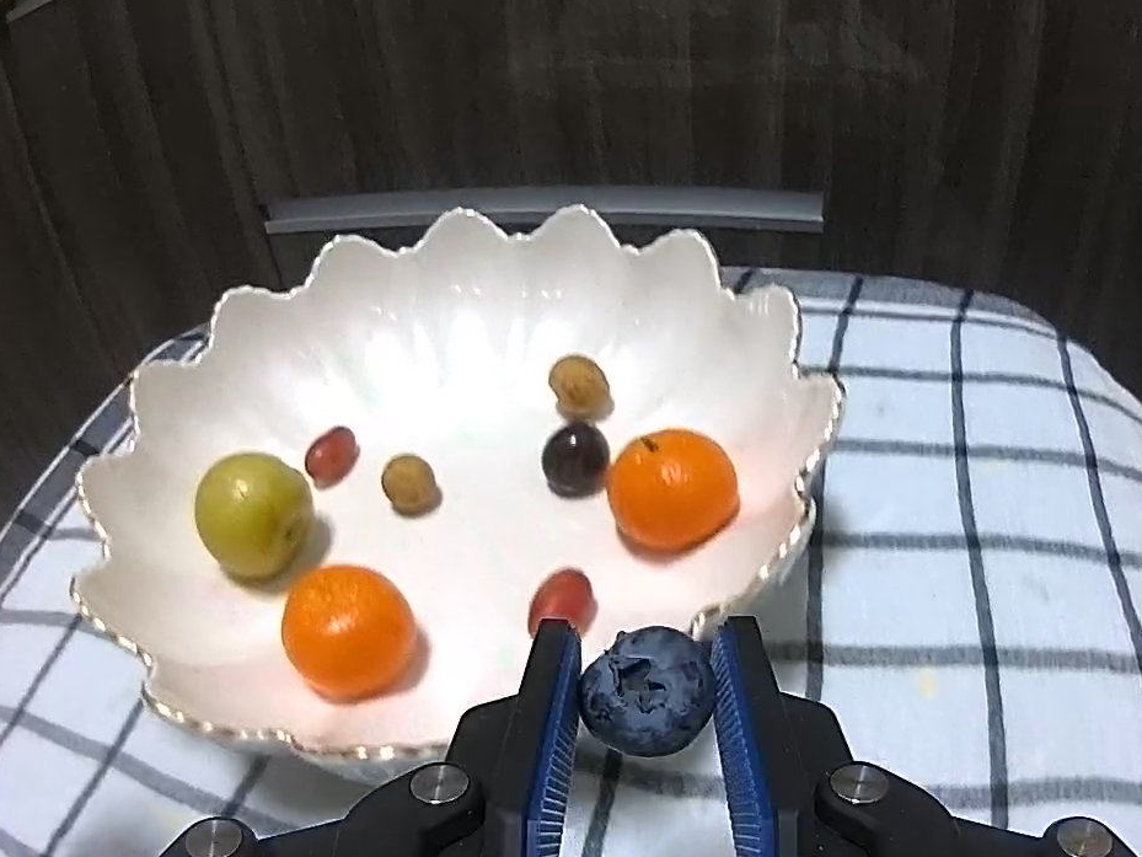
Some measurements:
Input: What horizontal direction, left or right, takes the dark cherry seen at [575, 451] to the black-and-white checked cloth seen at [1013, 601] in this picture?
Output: Right.
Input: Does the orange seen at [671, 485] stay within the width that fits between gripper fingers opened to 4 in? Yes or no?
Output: Yes.
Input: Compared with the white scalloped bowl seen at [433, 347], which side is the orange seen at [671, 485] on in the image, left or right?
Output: Right.
